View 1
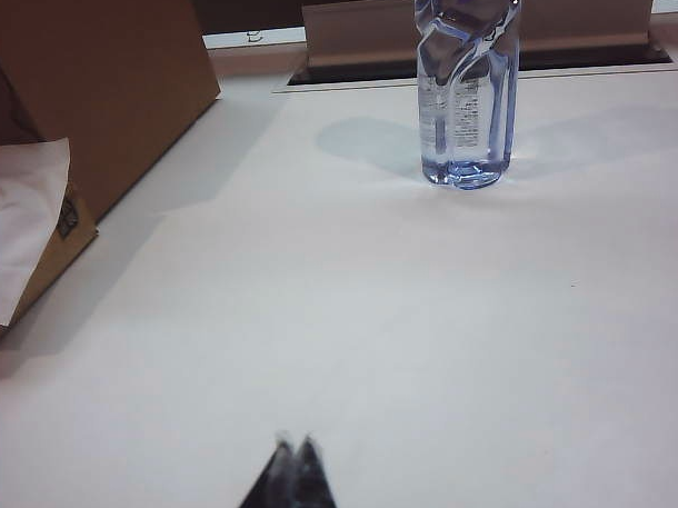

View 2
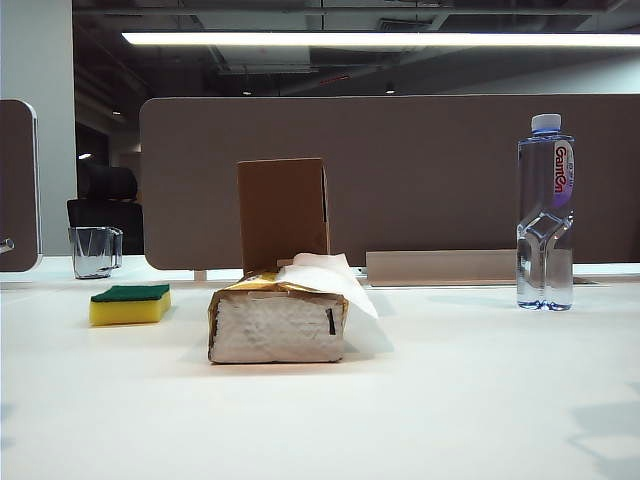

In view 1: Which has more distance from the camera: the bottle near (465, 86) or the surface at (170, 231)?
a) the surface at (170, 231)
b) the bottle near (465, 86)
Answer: a)
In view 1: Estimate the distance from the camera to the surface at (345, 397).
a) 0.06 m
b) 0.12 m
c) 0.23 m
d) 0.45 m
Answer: c)
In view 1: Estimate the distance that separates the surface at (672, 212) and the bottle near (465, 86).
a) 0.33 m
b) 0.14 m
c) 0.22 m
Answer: b)
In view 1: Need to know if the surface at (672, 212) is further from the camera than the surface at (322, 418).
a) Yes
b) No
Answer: a)
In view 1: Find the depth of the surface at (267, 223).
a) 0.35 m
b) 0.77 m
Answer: a)
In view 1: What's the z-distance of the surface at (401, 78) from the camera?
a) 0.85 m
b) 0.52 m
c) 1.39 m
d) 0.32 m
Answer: b)
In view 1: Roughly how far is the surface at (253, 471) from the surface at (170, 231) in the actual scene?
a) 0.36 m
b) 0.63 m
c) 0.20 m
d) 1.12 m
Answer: c)
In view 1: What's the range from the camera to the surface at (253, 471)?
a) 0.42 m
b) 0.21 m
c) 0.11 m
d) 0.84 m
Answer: b)
